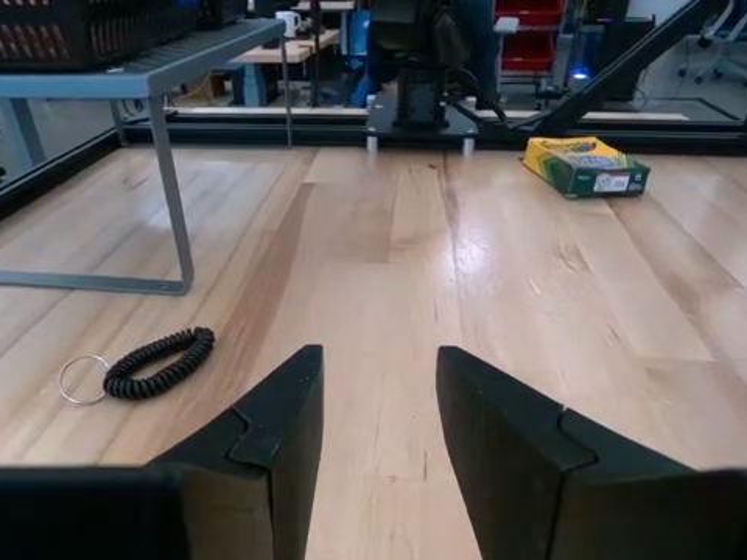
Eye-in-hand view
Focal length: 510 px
which way to nudge the arm for the box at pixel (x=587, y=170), left or right -> Right.
How far is the box in front of your fingers, counting only the gripper's forward direction, in inches? -> 13.8 inches.
